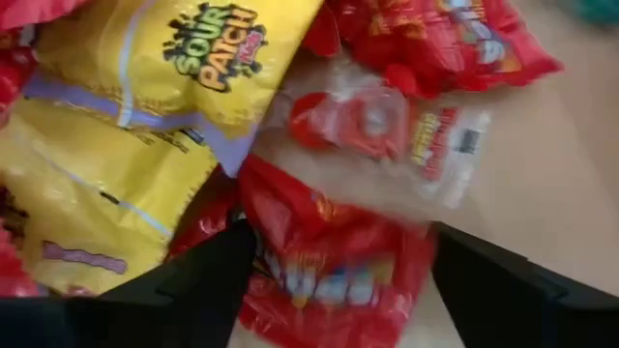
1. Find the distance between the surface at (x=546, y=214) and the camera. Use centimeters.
10.6cm
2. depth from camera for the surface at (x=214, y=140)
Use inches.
2.9in
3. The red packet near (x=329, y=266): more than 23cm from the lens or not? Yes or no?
no
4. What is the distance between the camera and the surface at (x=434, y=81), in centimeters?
9.9cm
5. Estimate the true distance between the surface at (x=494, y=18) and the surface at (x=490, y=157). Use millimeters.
44mm
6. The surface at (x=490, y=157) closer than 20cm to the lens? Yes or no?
yes
